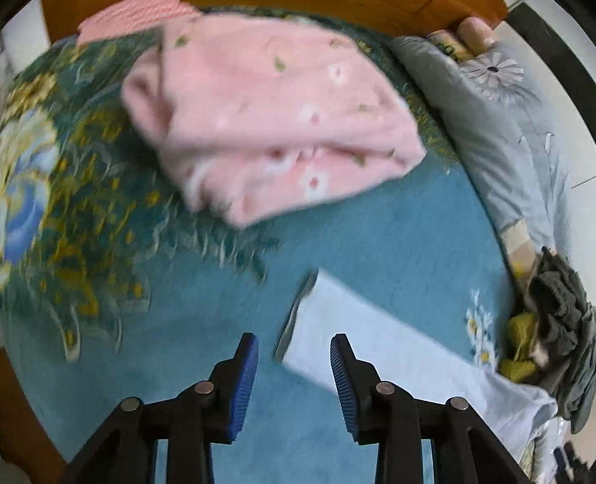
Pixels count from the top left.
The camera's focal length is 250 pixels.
Q: Estimate the depth separation of the surface at (x=328, y=200) relative to the surface at (x=125, y=170). [millimetres] Use a full sentence.
A: The surface at (x=328, y=200) is farther from the camera than the surface at (x=125, y=170) by 60 mm.
Q: How much more distant from the viewpoint is the surface at (x=296, y=54) than the surface at (x=105, y=300)? [millimetres] Use a full sentence.
A: Depth-wise, the surface at (x=296, y=54) exceeds the surface at (x=105, y=300) by 68 mm.
Q: what is distance between the surface at (x=226, y=448) and the surface at (x=105, y=300)
[millimetres] Use a full sentence.
A: The actual distance between the surface at (x=226, y=448) and the surface at (x=105, y=300) is close to 144 mm.
